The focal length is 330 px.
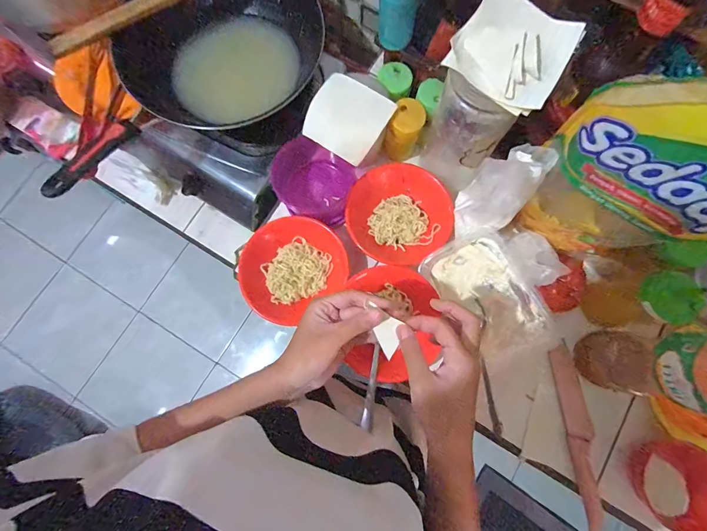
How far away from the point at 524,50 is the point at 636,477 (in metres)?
0.517

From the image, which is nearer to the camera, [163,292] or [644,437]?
[644,437]

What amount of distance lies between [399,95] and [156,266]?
1.356m

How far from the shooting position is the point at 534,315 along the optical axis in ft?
1.445

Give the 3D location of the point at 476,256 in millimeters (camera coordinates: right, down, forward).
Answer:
(173, -13, 462)

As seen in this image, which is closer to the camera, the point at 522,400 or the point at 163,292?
the point at 522,400

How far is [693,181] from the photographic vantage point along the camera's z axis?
0.273m

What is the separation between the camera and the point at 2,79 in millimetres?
676

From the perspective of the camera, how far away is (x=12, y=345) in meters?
1.396

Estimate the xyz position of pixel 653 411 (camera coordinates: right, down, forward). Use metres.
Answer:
(0.396, 0.192, 0.434)

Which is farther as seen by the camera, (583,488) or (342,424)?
(583,488)

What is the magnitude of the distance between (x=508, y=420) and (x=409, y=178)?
0.365 m

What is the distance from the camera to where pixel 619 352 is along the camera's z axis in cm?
42.6

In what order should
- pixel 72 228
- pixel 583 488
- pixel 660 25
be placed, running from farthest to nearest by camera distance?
pixel 72 228
pixel 583 488
pixel 660 25

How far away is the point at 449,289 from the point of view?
0.470 meters

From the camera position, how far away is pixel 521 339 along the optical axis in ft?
1.463

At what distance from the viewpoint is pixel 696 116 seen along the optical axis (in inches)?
9.29

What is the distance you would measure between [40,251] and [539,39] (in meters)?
1.941

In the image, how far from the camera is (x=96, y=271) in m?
1.485

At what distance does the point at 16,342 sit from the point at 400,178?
1.822 metres

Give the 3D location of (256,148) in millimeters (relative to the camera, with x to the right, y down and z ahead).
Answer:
(-196, -235, 661)

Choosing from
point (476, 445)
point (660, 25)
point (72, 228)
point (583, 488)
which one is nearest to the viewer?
point (660, 25)

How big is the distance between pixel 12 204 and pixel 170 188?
4.275 feet
